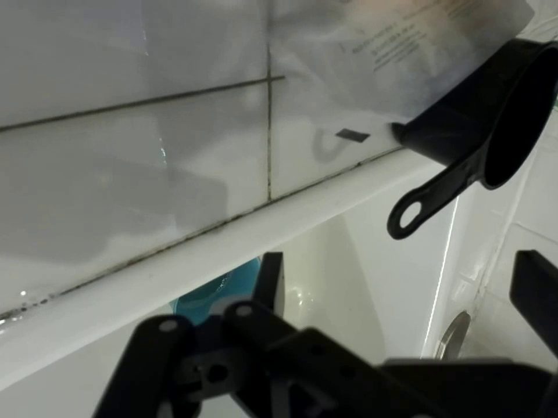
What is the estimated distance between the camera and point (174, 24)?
13.6 cm

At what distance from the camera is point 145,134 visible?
14.6cm

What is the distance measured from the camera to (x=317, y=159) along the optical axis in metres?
0.210

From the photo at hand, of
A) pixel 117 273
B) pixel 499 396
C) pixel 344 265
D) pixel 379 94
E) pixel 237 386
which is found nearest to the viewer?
pixel 499 396

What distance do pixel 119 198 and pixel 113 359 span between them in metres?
0.361

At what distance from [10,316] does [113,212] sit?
1.73 inches

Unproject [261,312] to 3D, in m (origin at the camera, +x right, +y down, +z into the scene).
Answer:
(-0.004, 0.028, 0.116)

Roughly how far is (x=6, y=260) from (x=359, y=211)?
1.300ft

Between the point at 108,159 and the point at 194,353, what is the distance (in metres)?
0.069

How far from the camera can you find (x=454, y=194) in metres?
0.193

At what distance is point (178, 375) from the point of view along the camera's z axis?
99mm

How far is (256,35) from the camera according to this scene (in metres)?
0.157

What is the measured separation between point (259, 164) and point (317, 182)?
0.043 m

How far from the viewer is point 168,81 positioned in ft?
0.468

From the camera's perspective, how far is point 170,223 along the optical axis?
0.554 ft

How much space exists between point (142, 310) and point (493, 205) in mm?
396

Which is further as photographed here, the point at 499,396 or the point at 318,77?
the point at 318,77

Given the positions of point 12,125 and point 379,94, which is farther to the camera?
point 379,94

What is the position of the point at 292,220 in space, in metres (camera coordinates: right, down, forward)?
(0.007, 0.006, 0.215)

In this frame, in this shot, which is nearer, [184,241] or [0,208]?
[0,208]

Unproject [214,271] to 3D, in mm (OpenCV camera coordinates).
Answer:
(-28, 28, 194)

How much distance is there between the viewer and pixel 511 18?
20.0 centimetres

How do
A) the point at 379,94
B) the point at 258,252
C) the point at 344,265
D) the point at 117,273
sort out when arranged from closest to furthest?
1. the point at 117,273
2. the point at 379,94
3. the point at 258,252
4. the point at 344,265
